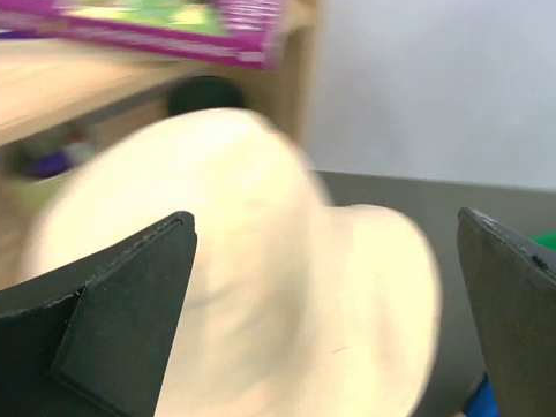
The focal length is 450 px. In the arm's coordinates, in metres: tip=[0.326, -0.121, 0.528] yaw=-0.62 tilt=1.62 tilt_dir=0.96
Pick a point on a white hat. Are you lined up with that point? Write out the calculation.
White hat: at (309, 323)
Where the gripper would land if lowered straight down: (297, 338)
Offset right in the picture ~ 0.006 m
Offset up in the picture ~ 0.008 m
Picture right, in the arm's axes = (cos(yaw), sin(yaw)) = (cos(-0.62), sin(-0.62)) = (0.814, -0.581)
Picture up, in the arm's axes = (-sin(yaw), cos(yaw)) = (0.581, 0.814)
Move = offset right * picture right + offset up * picture up = 0.006 * (0.814, -0.581) + 0.008 * (0.581, 0.814) = (0.010, 0.003) m
Goal = tip + move = (0.326, -0.121) + (0.010, 0.003) = (0.336, -0.118) m
Length of the move = sqrt(0.010**2 + 0.003**2) = 0.010 m
Lined up (within 0.02 m)? 0.010 < 0.02, so yes
